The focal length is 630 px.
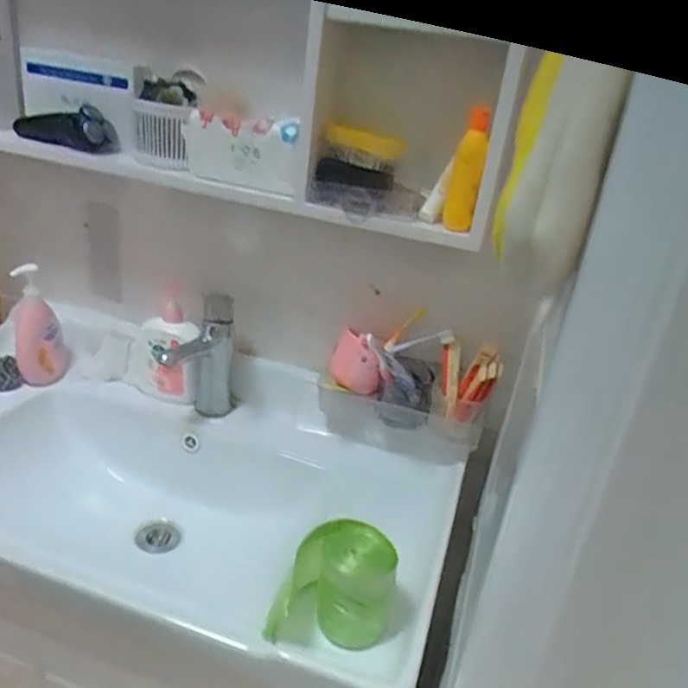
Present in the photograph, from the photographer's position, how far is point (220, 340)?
3.045 ft

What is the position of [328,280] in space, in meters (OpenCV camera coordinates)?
(-0.022, -0.094, 0.932)

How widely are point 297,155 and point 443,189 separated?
0.595ft

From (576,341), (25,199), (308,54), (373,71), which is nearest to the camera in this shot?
(576,341)

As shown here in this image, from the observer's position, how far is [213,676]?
613 mm

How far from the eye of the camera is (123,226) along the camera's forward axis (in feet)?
3.135

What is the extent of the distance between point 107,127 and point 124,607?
61.8cm

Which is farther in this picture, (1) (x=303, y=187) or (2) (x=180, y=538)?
(2) (x=180, y=538)

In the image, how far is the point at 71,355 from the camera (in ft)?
3.354

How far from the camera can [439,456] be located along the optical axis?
2.869 ft

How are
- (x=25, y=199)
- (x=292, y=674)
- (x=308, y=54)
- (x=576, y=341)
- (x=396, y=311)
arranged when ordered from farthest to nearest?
(x=25, y=199) > (x=396, y=311) > (x=308, y=54) > (x=292, y=674) > (x=576, y=341)

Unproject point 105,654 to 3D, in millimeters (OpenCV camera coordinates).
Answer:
(-253, 330, 670)

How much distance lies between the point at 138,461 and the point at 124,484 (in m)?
0.041

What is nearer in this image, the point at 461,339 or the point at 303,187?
the point at 303,187

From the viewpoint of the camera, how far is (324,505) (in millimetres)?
897

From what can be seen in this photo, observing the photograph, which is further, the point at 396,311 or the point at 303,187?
the point at 396,311

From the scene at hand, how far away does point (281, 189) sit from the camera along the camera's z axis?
77.1 cm

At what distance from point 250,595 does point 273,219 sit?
0.554 m

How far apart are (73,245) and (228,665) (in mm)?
700

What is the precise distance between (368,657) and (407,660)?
3.9 cm

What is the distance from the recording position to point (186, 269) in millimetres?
928

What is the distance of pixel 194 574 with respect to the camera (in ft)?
3.074

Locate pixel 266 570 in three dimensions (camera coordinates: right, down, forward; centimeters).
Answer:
(-11.3, 33.0, 92.0)
